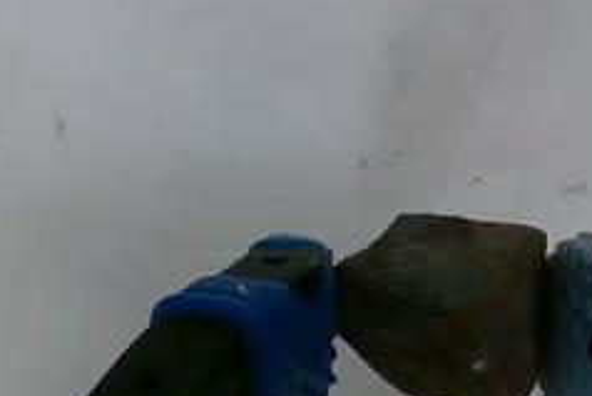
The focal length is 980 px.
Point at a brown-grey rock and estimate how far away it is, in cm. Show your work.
Pixel: (439, 305)
Opposite edges: (339, 312), (537, 325)
Span in pixels = √((537 − 339)² + (325 − 312)²) = 198 px
True span ≈ 2.6 cm
Distance = focal length × true span / span in pixels = 980 × 2.6 / 198 = 12.9 cm
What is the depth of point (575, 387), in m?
0.129
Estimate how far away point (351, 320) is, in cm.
13.1
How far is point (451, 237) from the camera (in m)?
0.125
